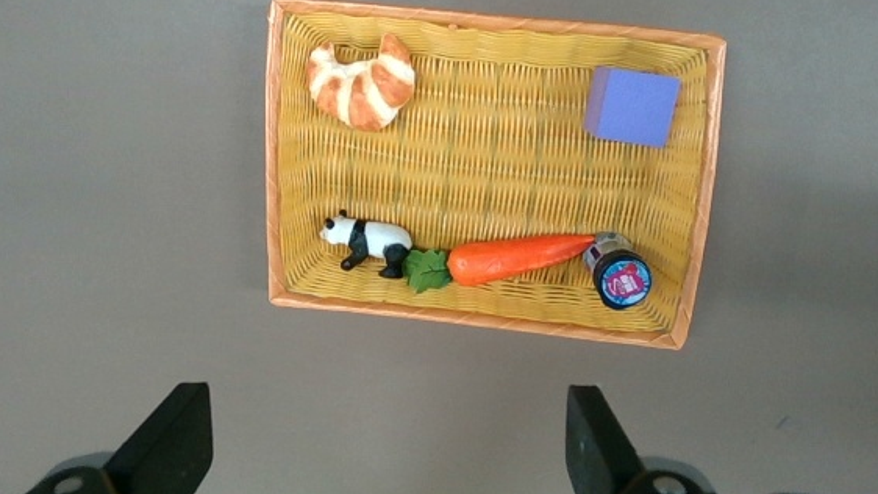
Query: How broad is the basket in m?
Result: 0.278 m
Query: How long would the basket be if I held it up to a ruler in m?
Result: 0.398 m
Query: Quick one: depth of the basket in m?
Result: 0.596 m
